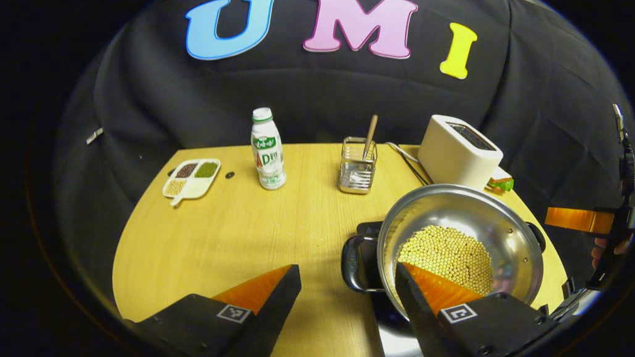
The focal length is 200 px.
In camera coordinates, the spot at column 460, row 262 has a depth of 224 mm.
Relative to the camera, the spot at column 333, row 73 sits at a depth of 558 mm.
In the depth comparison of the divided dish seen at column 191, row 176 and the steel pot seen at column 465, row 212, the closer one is the steel pot.
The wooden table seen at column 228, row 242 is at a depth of 335 mm.
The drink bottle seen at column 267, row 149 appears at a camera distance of 385 mm.
